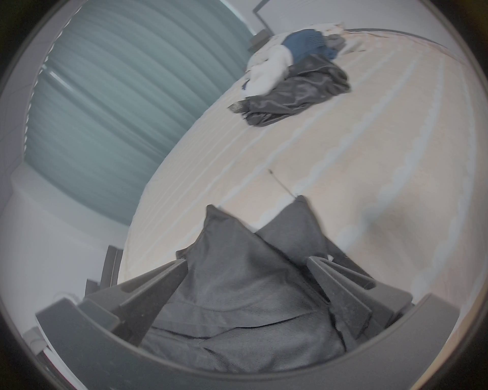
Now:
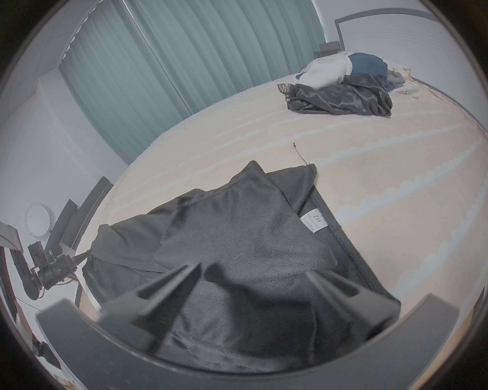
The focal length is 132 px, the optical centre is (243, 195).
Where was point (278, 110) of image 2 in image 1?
[240, 129]
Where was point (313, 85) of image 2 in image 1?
[262, 92]
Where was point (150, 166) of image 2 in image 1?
[149, 228]
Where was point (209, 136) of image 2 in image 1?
[189, 183]
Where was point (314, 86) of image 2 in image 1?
[262, 92]
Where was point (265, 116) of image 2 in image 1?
[231, 142]
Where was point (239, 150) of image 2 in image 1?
[221, 194]
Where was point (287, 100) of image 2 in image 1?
[244, 116]
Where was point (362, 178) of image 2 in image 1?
[351, 186]
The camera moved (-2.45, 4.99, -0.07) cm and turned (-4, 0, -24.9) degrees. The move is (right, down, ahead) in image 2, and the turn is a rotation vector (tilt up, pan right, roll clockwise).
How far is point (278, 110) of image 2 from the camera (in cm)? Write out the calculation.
Match in image 1: (240, 129)
Lens distortion: too large to triangulate
Depth by eye ≈ 31.2 cm
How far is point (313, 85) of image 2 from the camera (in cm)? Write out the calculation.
Match in image 1: (262, 92)
Lens distortion: too large to triangulate
Depth by eye ≈ 22.8 cm
